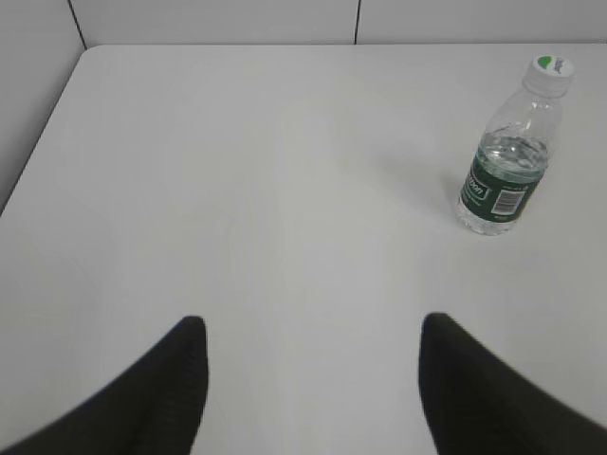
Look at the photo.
Operator: depth check: the spot at x=475, y=252 beyond the spot at x=401, y=124?
Robot: Nope.
Operator: please estimate depth for the spot at x=596, y=321
[inches] Reply in plain English.
Robot: 15 inches or so.
Operator: dist the spot at x=315, y=125 to the spot at x=401, y=124? [inches] Reply in plain English.
Robot: roughly 4 inches
Operator: Along the viewing direction, how far away is the spot at x=261, y=100? [inches] Reply in plain English.
Robot: It's roughly 23 inches from the lens.
Operator: Taking the spot at x=394, y=259 as the closer one, how much farther is the spot at x=315, y=125? [inches] Reply in plain English.
Robot: About 5 inches.
